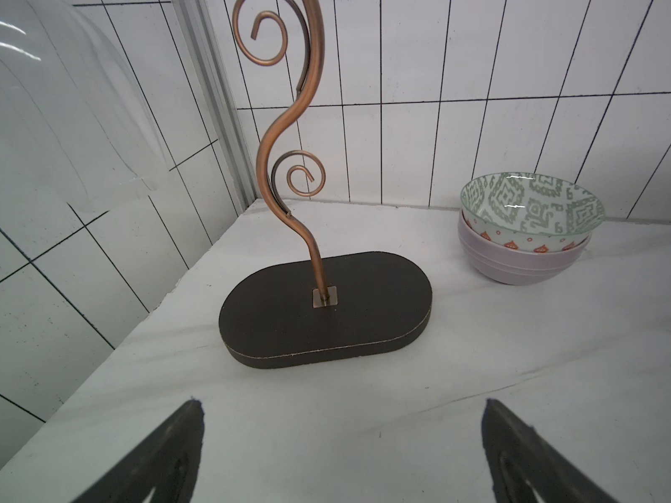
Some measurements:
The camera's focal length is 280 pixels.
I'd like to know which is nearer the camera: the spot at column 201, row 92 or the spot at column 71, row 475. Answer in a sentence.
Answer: Measured from the camera, the closer of the spot at column 201, row 92 and the spot at column 71, row 475 is the spot at column 71, row 475.
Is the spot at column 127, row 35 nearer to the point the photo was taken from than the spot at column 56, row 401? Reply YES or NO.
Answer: NO.
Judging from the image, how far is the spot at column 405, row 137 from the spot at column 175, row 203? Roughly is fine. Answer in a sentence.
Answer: The 3D distance between the spot at column 405, row 137 and the spot at column 175, row 203 comes to 14 in.
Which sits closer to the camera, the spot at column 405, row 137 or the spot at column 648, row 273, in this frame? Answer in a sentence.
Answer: The spot at column 405, row 137 and the spot at column 648, row 273 differ in depth, and the closer of them is the spot at column 648, row 273.
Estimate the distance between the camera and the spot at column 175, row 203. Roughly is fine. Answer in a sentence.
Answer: The camera is separated from the spot at column 175, row 203 by 16 in.
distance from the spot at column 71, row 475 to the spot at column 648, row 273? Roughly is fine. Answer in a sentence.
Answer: Between the spot at column 71, row 475 and the spot at column 648, row 273, the distance is 21 in.
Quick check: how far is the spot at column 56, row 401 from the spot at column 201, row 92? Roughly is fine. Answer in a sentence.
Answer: A string stretched from the spot at column 56, row 401 to the spot at column 201, row 92 would measure 16 in.
